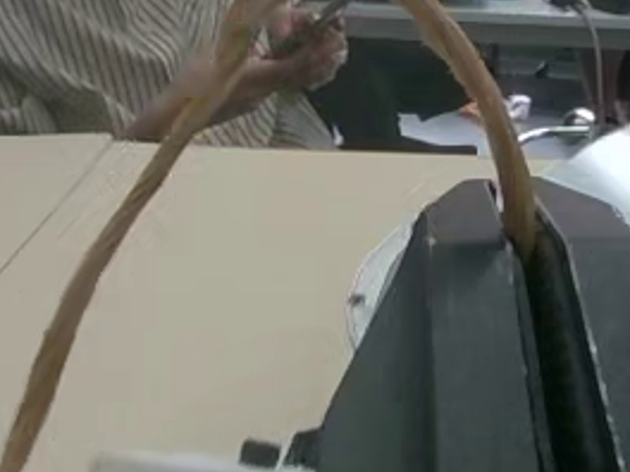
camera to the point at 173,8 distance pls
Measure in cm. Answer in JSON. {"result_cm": 96.2}
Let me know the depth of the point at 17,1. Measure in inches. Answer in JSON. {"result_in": 36.4}
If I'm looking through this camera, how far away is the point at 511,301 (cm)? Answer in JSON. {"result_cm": 7.1}
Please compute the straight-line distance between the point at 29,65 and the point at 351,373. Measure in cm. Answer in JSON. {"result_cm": 91.9}
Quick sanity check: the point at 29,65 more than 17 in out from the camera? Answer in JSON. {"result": true}
